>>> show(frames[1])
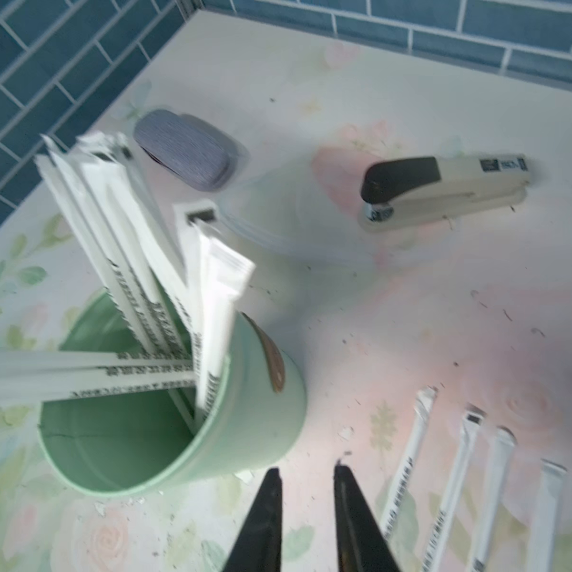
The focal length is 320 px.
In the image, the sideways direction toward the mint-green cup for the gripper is left.
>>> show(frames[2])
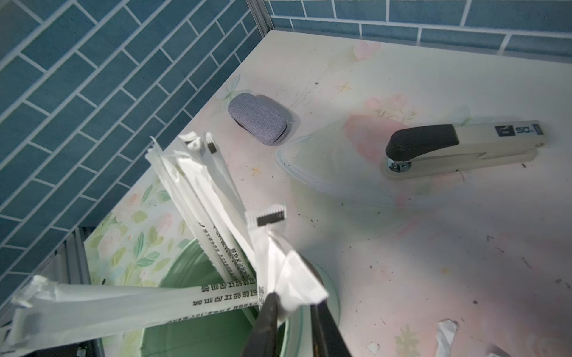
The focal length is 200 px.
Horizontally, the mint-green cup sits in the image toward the left.
